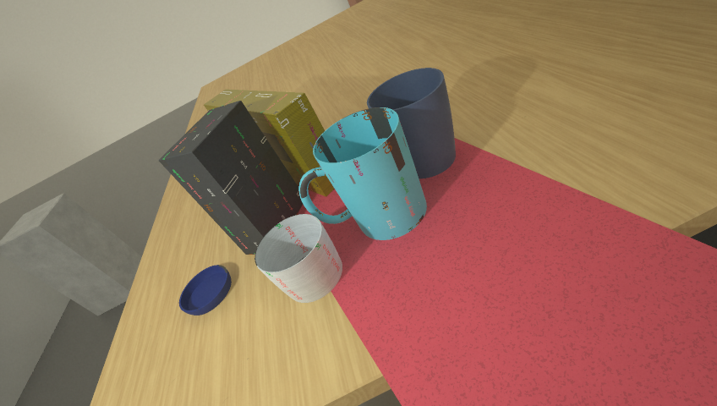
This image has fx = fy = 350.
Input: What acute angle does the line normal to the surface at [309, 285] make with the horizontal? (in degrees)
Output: 5
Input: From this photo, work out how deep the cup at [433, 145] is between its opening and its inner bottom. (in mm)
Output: 102
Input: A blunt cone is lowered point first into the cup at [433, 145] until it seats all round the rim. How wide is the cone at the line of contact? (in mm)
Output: 89
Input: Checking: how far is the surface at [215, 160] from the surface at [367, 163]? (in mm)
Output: 176
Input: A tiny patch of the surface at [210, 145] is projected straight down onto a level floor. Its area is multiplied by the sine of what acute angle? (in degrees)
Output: 0
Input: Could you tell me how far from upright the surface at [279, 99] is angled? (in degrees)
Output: 90
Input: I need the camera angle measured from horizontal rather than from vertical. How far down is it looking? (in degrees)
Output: 37
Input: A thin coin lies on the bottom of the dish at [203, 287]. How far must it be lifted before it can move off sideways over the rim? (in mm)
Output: 11
